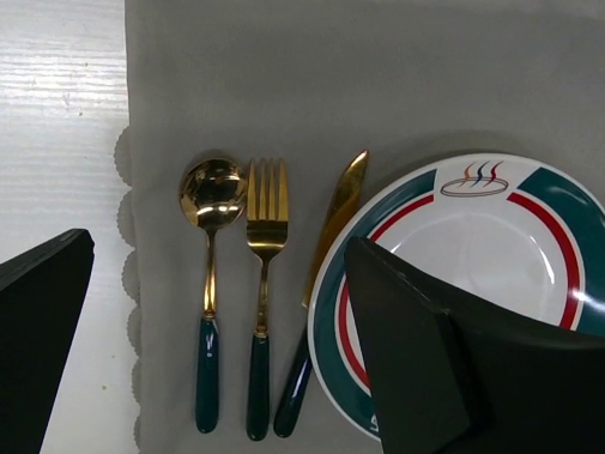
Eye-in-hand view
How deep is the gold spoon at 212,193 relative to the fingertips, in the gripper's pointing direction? ~8.2 cm
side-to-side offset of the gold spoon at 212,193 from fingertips left by 0.7 cm
